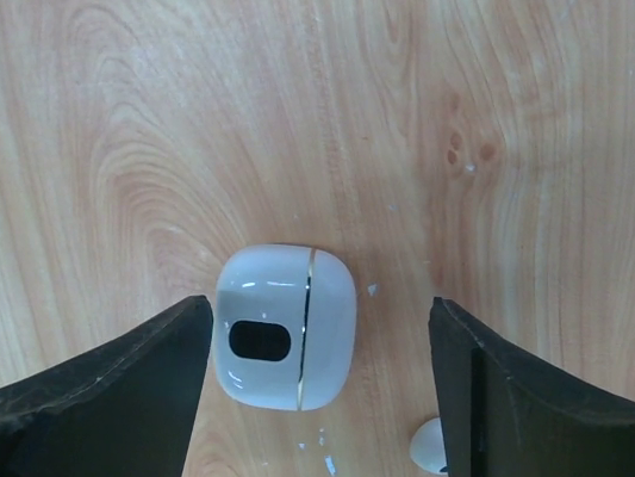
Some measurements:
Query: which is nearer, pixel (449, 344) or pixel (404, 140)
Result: Pixel (449, 344)
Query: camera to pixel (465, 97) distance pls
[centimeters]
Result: 16 cm
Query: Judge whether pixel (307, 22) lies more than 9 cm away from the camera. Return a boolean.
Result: True
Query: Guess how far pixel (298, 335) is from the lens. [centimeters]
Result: 15 cm
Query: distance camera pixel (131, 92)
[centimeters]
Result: 16 cm
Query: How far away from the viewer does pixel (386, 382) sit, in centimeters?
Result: 18 cm
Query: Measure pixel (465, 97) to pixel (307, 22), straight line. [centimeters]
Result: 5 cm
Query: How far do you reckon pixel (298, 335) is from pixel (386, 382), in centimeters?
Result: 5 cm
